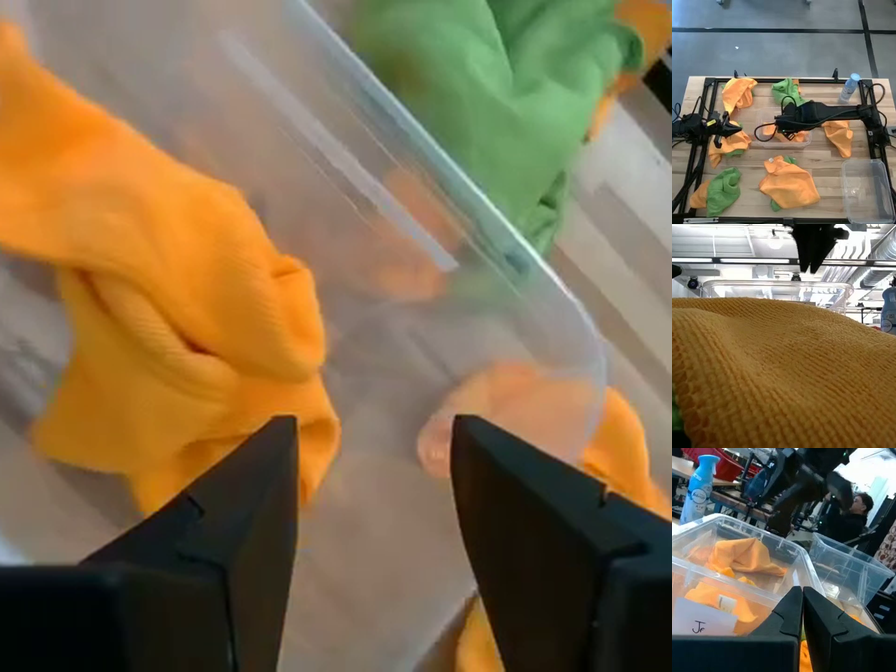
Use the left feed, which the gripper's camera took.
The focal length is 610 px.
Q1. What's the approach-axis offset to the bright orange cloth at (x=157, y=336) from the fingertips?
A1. 11 cm

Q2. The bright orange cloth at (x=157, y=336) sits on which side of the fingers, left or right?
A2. left

